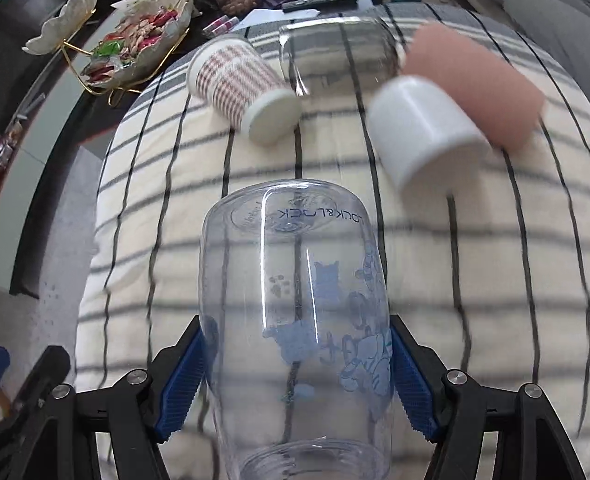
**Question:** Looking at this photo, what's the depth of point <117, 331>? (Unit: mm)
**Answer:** Its depth is about 210 mm.

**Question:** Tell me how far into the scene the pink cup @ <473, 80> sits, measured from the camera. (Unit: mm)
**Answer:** Roughly 143 mm.

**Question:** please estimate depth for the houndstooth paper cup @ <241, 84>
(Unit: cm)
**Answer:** Its depth is about 19 cm.

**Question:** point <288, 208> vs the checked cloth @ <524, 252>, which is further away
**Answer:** That's the checked cloth @ <524, 252>.

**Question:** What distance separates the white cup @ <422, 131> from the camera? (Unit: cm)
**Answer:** Close to 13 cm.

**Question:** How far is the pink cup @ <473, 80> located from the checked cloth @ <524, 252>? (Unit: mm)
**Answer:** My estimate is 124 mm.

